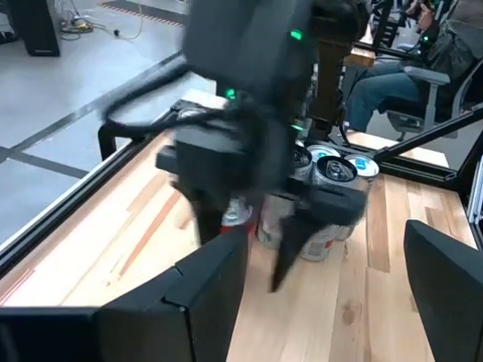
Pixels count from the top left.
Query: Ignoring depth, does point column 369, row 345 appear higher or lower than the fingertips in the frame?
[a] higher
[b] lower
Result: [b] lower
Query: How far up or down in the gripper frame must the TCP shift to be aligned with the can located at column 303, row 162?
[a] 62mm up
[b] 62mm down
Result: [b] 62mm down
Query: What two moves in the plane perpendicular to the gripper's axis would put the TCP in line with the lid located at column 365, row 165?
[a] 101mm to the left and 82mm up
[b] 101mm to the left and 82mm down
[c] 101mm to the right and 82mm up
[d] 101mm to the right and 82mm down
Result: [d] 101mm to the right and 82mm down
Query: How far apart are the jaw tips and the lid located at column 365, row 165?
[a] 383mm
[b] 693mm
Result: [a] 383mm
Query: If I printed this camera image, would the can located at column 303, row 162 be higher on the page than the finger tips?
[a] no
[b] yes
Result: [b] yes
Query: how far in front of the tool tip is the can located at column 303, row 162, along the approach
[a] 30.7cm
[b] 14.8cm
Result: [a] 30.7cm
